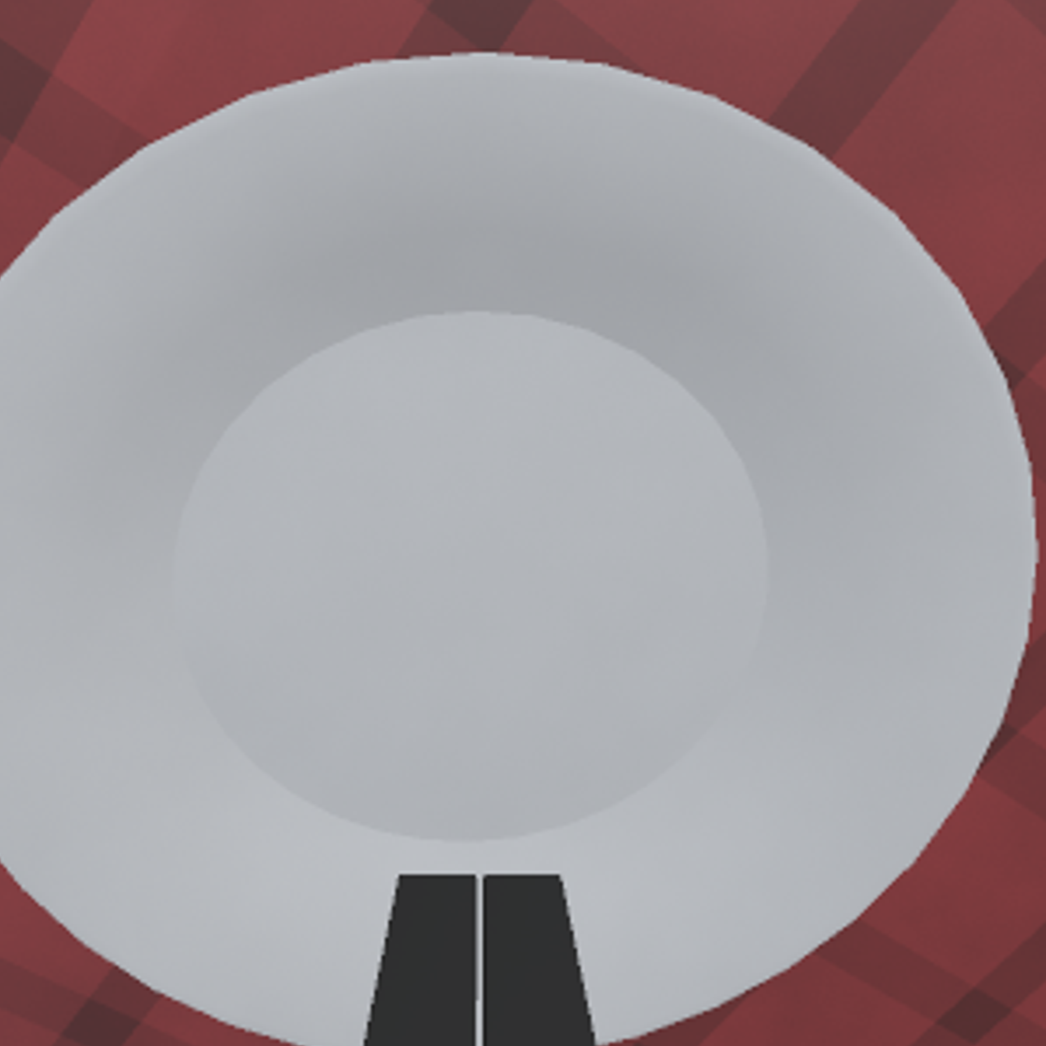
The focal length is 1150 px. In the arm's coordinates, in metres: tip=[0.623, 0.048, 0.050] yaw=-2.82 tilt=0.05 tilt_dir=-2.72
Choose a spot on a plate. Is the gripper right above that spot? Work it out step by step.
Plate: at (463, 540)
Going straight down, the gripper lands at: (451, 533)
Gap right in the image ≈ 0.003 m
Gap up in the image ≈ -0.002 m
Image right, in the arm's axes = (cos(yaw), sin(yaw)) = (cos(-2.82), sin(-2.82)) = (-0.949, -0.316)
Image up, in the arm's axes = (-sin(yaw), cos(yaw)) = (0.316, -0.949)
Move = gap right × image right + gap up × image up = 0.003 × (-0.949, -0.316) + (-0.002) × (0.316, -0.949) = (-0.003, 0.001) m
New position = tip + move = (0.623, 0.048) + (-0.003, 0.001) = (0.620, 0.049) m
Length of the move = √((-0.003)² + 0.001²) = 0.003 m
Lined up (within 0.02 m)? 0.003 < 0.02, so yes
